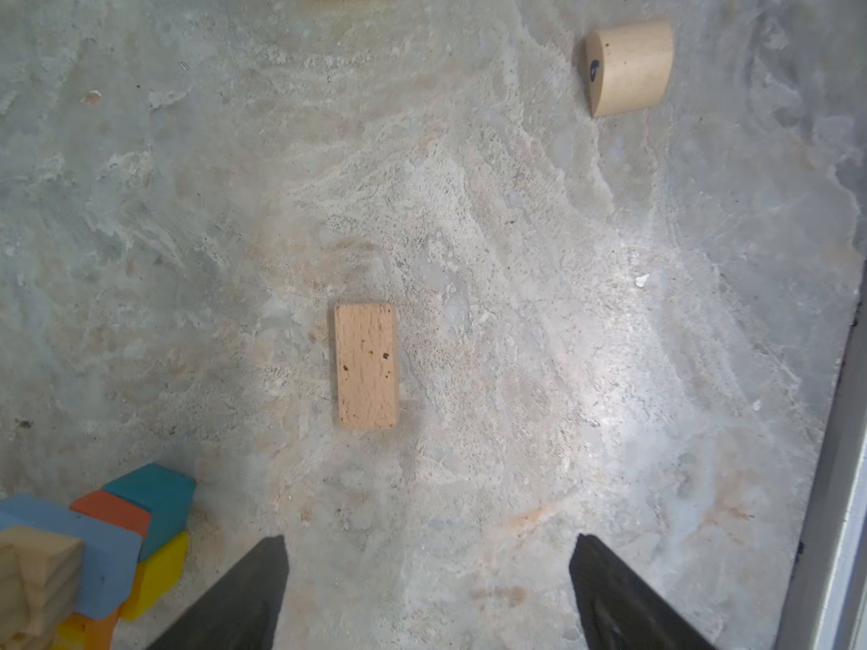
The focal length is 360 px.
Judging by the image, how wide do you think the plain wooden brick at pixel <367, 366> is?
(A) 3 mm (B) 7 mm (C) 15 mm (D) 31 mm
D

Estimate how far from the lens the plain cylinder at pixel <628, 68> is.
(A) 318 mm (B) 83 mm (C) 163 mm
C

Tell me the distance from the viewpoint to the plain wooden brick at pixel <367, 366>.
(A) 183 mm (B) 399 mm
A

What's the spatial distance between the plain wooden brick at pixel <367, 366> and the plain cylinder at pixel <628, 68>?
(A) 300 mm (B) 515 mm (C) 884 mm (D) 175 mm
D

